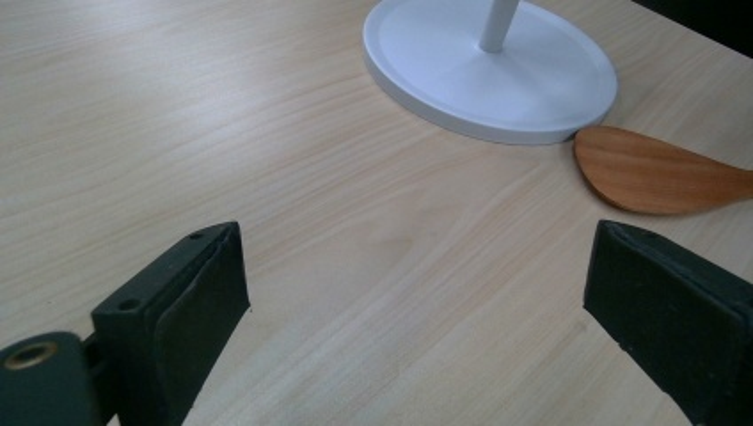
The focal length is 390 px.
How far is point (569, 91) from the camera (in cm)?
28.6
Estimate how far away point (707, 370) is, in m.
0.062
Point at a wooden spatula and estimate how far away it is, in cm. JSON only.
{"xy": [649, 176], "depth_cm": 24.5}
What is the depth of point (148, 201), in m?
0.200
